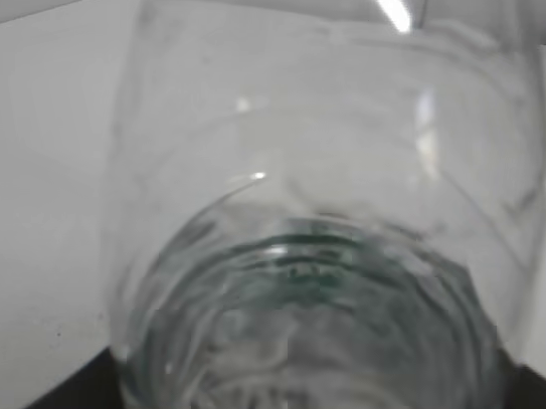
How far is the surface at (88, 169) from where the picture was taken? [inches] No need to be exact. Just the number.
10
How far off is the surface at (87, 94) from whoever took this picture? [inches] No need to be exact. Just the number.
13
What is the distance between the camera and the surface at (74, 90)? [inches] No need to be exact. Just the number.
13
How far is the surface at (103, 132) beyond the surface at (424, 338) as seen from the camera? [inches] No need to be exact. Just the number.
8
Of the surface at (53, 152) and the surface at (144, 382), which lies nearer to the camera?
surface at (144, 382)
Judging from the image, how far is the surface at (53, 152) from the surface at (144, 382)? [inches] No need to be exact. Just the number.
9
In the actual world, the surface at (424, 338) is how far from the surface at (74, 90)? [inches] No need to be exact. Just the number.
12
